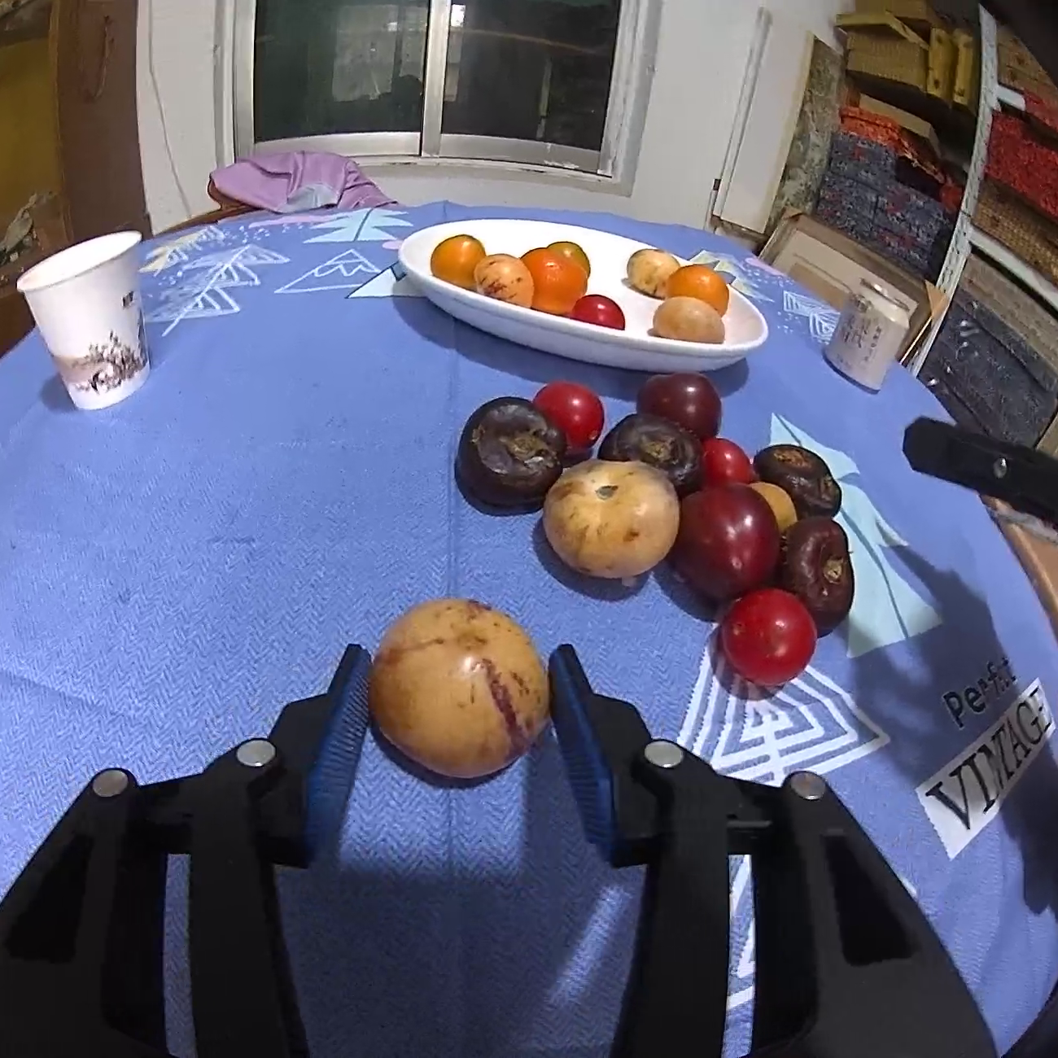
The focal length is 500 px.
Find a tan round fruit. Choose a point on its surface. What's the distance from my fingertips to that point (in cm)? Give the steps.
Where the fingertips would meet: pixel (456, 666), depth ~ 13.1 cm
Tan round fruit: pixel (457, 688), depth ~ 10.1 cm
Ahead = object depth - fingertip depth = 10.1 - 13.1 = -3.0 cm
Right of the fingertips ~ 0.0 cm
Down from the fingertips ~ -0.3 cm
Distance = sqrt(ahead**2 + right**2 + down**2) = sqrt((-3.0)**2 + 0.0**2 + (-0.3)**2) = 3.0 cm
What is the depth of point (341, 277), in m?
0.334
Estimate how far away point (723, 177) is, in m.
1.081
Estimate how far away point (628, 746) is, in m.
0.080
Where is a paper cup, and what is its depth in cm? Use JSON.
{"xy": [89, 321], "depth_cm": 18.2}
